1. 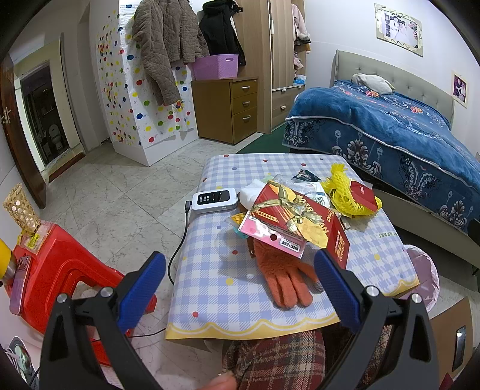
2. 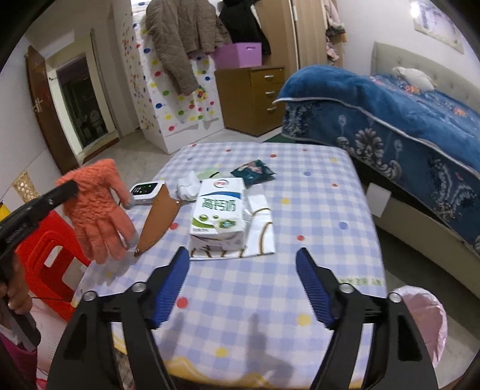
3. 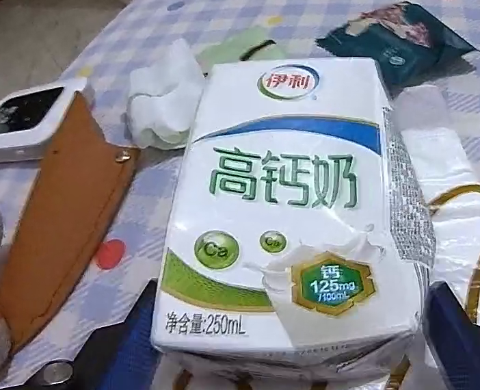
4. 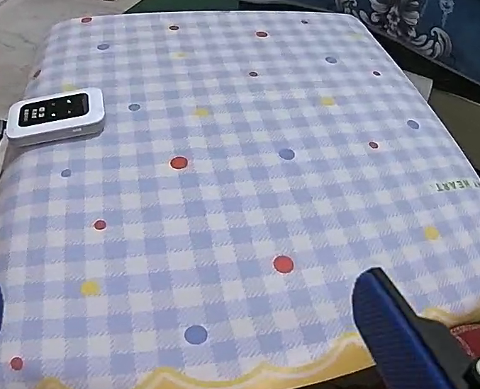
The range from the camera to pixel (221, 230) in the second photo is 8 inches.
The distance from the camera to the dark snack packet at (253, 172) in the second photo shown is 13 inches.
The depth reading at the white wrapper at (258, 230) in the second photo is 10 inches.
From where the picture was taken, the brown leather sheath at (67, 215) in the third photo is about 7 inches away.
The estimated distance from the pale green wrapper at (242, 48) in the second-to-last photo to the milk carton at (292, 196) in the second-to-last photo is 5 inches.
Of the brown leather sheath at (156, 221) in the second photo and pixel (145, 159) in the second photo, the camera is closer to the brown leather sheath at (156, 221) in the second photo.
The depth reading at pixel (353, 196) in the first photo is 13 inches.
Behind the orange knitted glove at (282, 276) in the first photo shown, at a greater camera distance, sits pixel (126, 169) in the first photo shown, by 47 inches.
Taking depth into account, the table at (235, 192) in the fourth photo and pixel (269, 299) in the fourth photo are 4 inches apart.
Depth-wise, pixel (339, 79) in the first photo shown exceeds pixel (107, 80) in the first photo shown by 30 inches.
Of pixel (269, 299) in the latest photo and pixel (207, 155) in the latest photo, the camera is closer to pixel (269, 299) in the latest photo.
